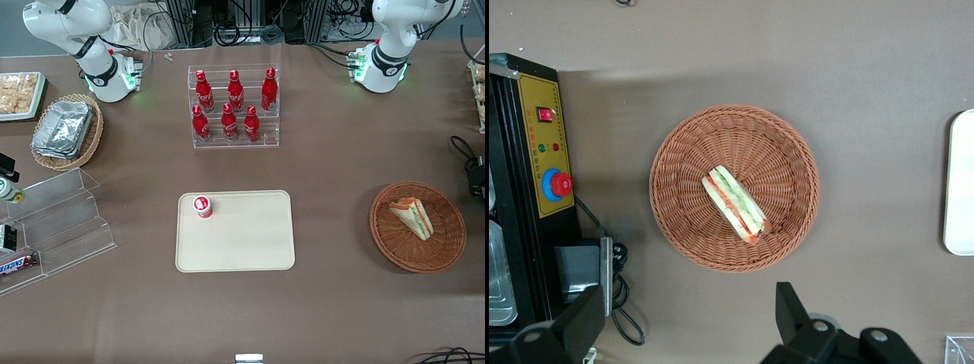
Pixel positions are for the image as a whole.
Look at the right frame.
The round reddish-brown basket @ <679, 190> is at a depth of 0.554 metres.
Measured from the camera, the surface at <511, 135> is 0.430 metres away.
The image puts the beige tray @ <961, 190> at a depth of 0.527 metres.
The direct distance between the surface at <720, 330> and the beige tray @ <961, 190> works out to 0.535 metres.
